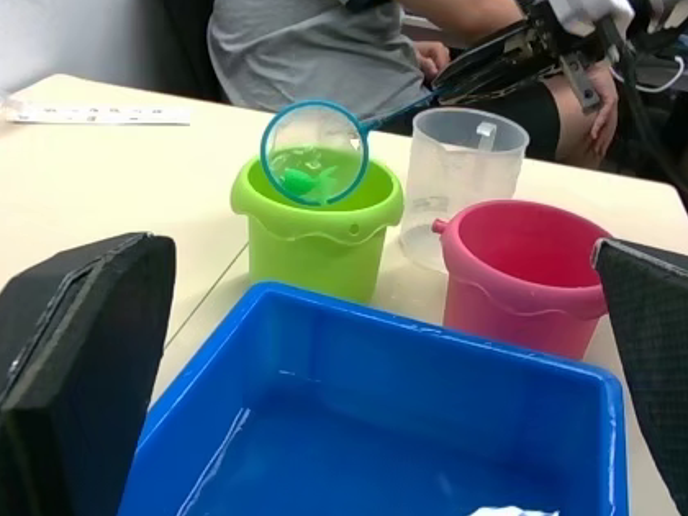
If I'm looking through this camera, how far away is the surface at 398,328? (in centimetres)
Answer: Looks like 33.9 cm.
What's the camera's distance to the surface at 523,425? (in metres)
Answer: It's about 0.335 m away.
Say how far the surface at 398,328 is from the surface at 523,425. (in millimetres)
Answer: It comes to 81 mm.
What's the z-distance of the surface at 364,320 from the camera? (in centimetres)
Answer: The camera is 34.3 cm from the surface at 364,320.
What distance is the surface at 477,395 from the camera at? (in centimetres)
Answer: 33.8 cm or so.
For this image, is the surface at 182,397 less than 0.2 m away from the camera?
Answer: No
